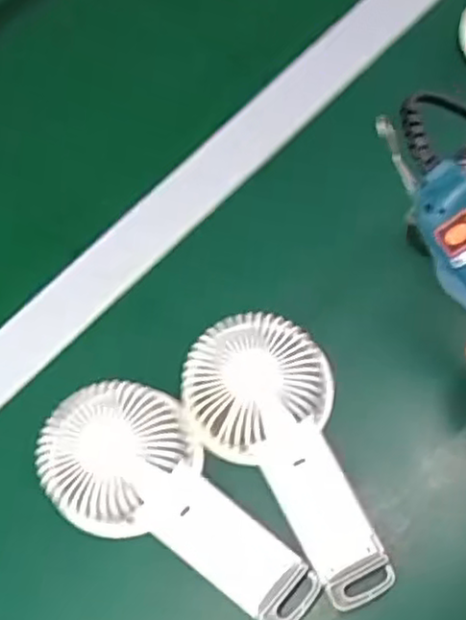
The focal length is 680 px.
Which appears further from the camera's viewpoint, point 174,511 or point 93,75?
point 93,75

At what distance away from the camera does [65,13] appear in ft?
2.840

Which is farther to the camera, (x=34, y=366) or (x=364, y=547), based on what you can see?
(x=34, y=366)

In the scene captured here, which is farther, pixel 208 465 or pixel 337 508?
pixel 208 465

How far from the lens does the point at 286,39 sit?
1048 millimetres

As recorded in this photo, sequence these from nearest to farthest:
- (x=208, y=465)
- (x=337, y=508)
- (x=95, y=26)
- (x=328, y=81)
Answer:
(x=337, y=508) < (x=208, y=465) < (x=328, y=81) < (x=95, y=26)

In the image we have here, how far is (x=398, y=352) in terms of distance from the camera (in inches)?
18.74

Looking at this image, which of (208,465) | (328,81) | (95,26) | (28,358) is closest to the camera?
(208,465)

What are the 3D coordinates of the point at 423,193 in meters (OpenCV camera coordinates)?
(0.094, -0.055, 0.337)

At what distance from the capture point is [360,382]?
47.8cm

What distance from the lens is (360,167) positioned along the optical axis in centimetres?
50.4

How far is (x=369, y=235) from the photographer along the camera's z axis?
48.7cm

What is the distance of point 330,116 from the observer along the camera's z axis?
0.516m

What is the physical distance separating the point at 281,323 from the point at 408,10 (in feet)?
0.970

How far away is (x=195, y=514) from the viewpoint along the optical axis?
0.377 m

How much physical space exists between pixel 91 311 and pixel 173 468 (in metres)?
0.148

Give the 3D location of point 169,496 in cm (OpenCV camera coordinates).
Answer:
(-3.4, 10.5, 38.1)

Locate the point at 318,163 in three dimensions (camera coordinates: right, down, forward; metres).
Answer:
(0.064, -0.100, 0.506)

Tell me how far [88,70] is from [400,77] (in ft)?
1.730

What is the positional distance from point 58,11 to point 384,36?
432 mm

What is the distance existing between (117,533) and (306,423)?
0.129 metres

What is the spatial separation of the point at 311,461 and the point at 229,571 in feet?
0.251

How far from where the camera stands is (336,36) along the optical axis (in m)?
0.535
